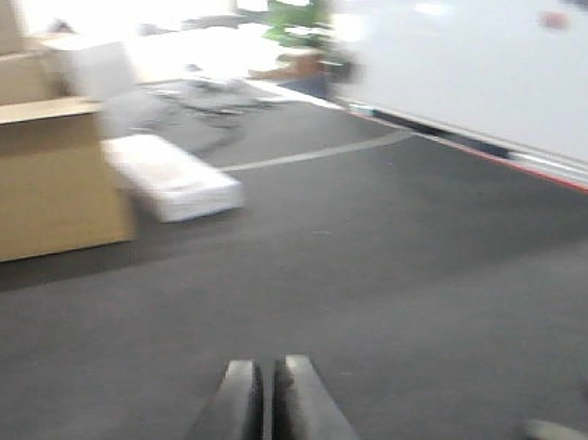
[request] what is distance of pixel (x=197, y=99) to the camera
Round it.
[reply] About 2.43 m
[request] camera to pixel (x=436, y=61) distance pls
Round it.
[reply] About 1.62 m
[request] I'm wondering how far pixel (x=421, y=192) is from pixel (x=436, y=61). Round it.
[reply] About 0.49 m
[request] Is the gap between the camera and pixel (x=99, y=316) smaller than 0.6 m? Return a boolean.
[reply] False
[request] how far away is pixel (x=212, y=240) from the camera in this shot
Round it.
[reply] About 1.12 m
